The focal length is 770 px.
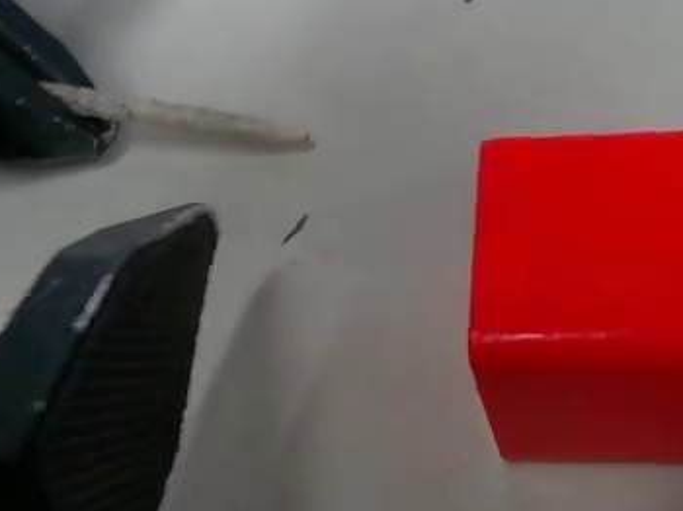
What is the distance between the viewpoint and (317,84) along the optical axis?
0.455 ft

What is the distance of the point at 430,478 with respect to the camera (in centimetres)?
9.7

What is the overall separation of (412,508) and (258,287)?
4.1 cm

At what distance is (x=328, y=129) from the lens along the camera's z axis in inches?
5.21

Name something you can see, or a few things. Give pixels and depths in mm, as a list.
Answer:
- red block (621, 291): 76 mm

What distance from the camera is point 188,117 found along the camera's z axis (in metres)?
0.138

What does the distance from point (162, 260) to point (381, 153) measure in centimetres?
5.3

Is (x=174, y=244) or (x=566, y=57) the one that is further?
(x=566, y=57)

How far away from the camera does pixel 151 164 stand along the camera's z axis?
0.138m

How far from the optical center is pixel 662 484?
91mm

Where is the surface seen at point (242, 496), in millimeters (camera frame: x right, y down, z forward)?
(-12, 30, 101)

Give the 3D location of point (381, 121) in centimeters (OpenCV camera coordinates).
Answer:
(0.7, -2.3, 13.0)

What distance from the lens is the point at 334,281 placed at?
0.115 metres

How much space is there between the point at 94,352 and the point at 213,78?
0.288 feet

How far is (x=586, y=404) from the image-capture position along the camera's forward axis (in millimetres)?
81

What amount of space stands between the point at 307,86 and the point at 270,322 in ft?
0.156

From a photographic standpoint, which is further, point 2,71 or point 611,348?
point 2,71

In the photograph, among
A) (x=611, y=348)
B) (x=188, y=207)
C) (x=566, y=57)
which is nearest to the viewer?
(x=611, y=348)
